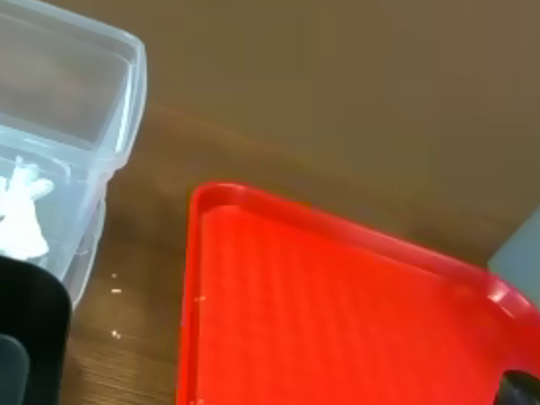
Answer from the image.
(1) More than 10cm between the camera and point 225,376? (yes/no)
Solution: Yes.
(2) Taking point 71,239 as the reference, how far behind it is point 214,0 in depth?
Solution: From the camera, point 214,0 is more distant than point 71,239 by 20.4cm.
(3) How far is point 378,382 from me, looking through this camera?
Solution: Point 378,382 has a depth from the camera of 40.0cm.
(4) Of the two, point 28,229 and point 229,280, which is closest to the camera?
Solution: For point 28,229 versus point 229,280, closer to the camera is point 28,229.
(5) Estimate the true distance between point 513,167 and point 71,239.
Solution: Going straight from point 513,167 to point 71,239 covers 50.0cm.
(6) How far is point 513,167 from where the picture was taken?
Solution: The photo places point 513,167 at a depth of 69.8cm.
